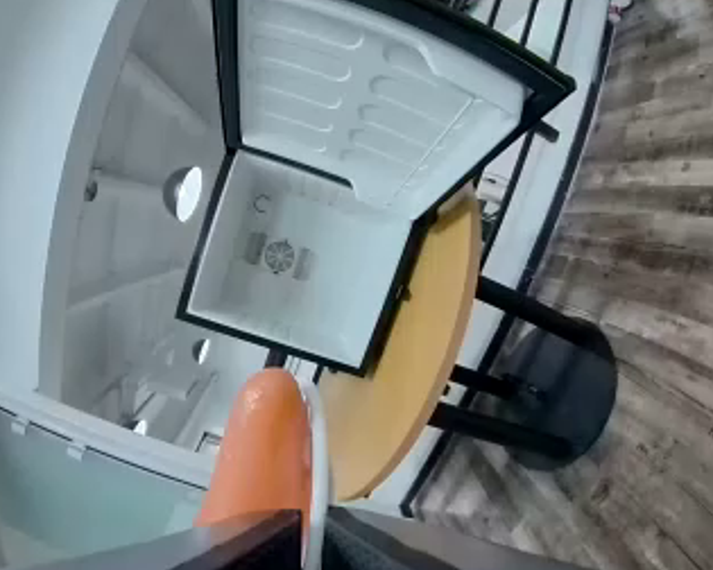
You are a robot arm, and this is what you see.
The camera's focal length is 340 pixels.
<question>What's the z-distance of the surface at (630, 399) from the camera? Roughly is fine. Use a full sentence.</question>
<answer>In this image, the depth of the surface at (630, 399) is roughly 82 cm.</answer>
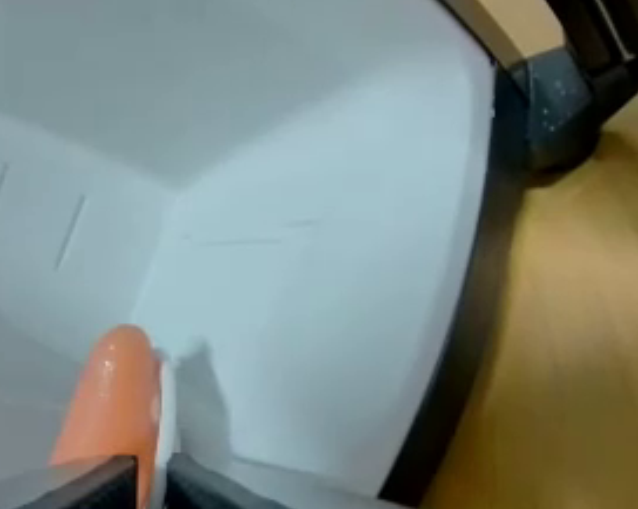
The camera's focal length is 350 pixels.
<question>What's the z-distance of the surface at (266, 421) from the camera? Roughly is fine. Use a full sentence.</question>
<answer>In this image, the depth of the surface at (266, 421) is roughly 10 cm.</answer>
